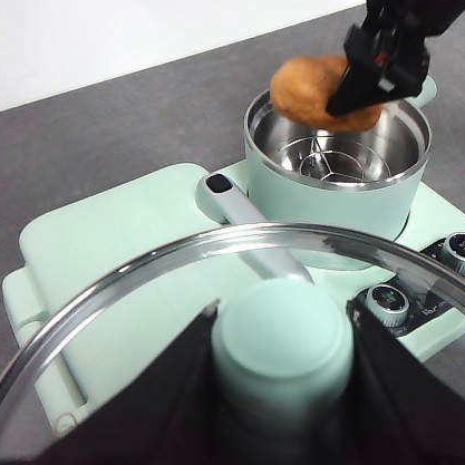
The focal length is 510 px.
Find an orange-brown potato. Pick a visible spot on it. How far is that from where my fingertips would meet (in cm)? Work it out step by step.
Where the fingertips would meet: pixel (286, 319), depth ≈ 12.3 cm
Orange-brown potato: pixel (302, 85), depth ≈ 38.9 cm
Forward = object depth - fingertip depth = 38.9 - 12.3 = 26.6 cm
Right of the fingertips ≈ 1.4 cm
Down from the fingertips ≈ -11.6 cm
Total distance = √(forward² + right² + down²) = √(26.6² + 1.4² + (-11.6)²) = 29.1 cm
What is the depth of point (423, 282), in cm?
16.3
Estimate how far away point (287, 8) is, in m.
0.849
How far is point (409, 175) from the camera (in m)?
0.387
